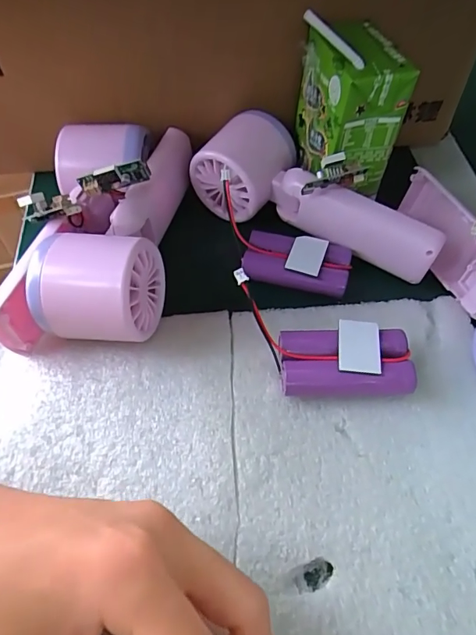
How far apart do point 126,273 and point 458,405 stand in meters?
0.183

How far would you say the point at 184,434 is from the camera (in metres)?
0.229

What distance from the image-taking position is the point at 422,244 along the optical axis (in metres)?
0.270

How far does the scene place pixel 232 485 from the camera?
0.216 m

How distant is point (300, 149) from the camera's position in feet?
1.052

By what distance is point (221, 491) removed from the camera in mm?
214

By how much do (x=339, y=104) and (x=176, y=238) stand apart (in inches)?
7.43

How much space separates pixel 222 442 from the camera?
0.226 metres

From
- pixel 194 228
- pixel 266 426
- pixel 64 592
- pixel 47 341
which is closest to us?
pixel 64 592

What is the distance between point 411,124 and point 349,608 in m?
0.332

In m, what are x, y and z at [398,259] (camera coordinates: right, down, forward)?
(0.099, -0.036, 0.284)

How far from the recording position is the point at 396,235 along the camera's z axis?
0.277 meters

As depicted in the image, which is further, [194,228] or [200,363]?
[194,228]

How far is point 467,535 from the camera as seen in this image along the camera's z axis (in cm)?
20.7

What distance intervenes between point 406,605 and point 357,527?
34 mm

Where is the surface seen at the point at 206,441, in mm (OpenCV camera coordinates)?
(-16, 61, 226)

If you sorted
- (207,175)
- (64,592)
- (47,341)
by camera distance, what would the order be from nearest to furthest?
1. (64,592)
2. (47,341)
3. (207,175)

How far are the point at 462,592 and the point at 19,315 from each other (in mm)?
245

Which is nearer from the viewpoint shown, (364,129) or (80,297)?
(80,297)

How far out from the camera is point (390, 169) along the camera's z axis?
39.8 centimetres

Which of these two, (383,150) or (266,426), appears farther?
(383,150)

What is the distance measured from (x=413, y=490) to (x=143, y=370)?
0.482ft

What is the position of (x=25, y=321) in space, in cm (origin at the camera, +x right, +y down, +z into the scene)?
(-11.4, 0.2, 24.7)
